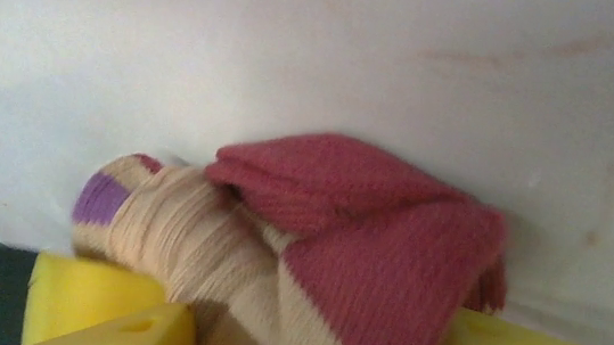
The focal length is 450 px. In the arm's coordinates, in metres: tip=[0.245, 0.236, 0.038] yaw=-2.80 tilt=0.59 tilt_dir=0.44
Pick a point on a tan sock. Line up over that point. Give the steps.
Tan sock: at (320, 238)
Spot straight below the gripper: (309, 326)
Gap right in the image ≈ -0.001 m
Gap up in the image ≈ 0.021 m
Image right, in the arm's axes = (cos(yaw), sin(yaw)) = (cos(-2.80), sin(-2.80)) = (-0.942, -0.335)
Image up, in the arm's axes = (-sin(yaw), cos(yaw)) = (0.335, -0.942)
Move = gap right · image right + gap up · image up = -0.001 · (-0.942, -0.335) + 0.021 · (0.335, -0.942) = (0.008, -0.019) m
Goal = tip + move = (0.245, 0.236) + (0.008, -0.019) = (0.253, 0.217) m
Distance to move = √(0.008² + (-0.019)²) = 0.021 m
Lined up before moving (within 0.02 m)? 0.021 ≥ 0.02, so no
